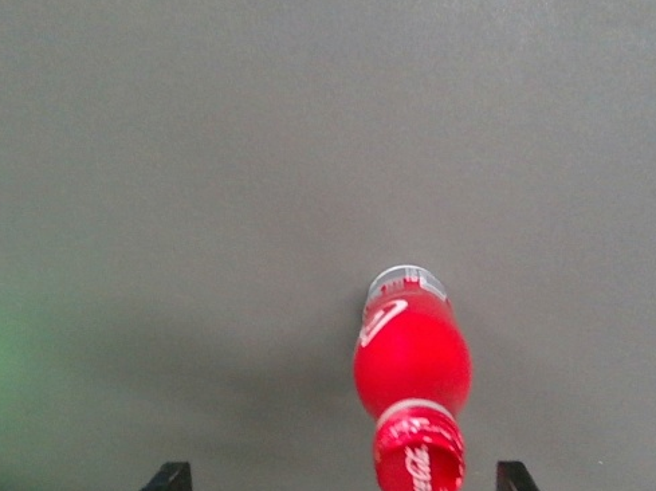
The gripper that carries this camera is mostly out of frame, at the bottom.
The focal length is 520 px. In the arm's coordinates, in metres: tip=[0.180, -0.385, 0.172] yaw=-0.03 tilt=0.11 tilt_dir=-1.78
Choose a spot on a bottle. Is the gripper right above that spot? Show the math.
Bottle: pixel (411, 360)
Going straight down, the gripper lands at: (362, 308)
Offset right in the picture ≈ 0.024 m
Offset up in the picture ≈ 0.019 m, ignoring height (the point only appears below the landing spot because of the viewpoint)
Picture right, in the arm's axes = (cos(yaw), sin(yaw)) = (cos(-0.03), sin(-0.03)) = (1.000, -0.030)
Picture up, in the arm's axes = (-sin(yaw), cos(yaw)) = (0.030, 1.000)
Move = offset right × picture right + offset up × picture up = 0.024 × (1.000, -0.030) + 0.019 × (0.030, 1.000) = (0.025, 0.018) m
New position = tip + move = (0.180, -0.385) + (0.025, 0.018) = (0.205, -0.367) m
Length of the move = √(0.025² + 0.018²) = 0.031 m
Lined up (within 0.02 m)? 0.031 ≥ 0.02, so no
